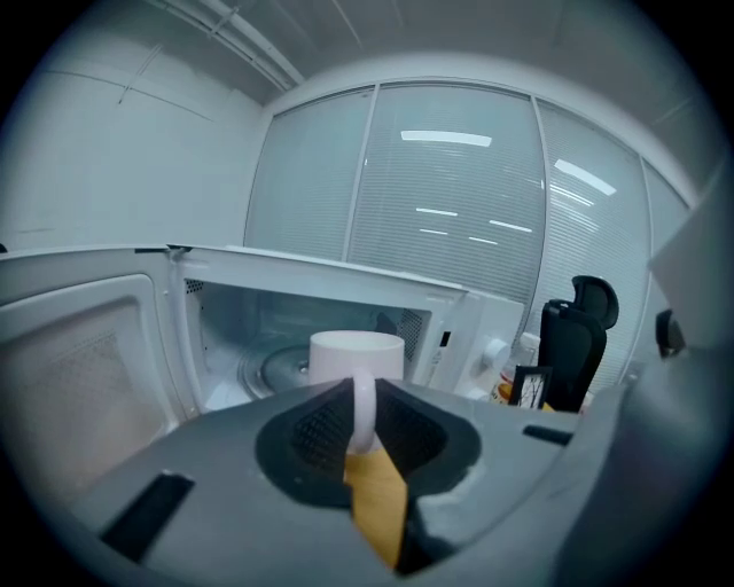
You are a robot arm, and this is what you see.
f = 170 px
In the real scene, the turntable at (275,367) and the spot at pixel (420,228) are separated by 89.7 centimetres, point to point.
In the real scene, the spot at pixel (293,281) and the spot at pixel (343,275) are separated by 4.8 centimetres, point to point.
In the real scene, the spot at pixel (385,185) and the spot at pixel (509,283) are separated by 87.6 centimetres, point to point.
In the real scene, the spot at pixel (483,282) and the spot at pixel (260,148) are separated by 216.9 centimetres, point to point.
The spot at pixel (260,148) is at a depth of 123.2 centimetres.
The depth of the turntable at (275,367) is 29.3 centimetres.
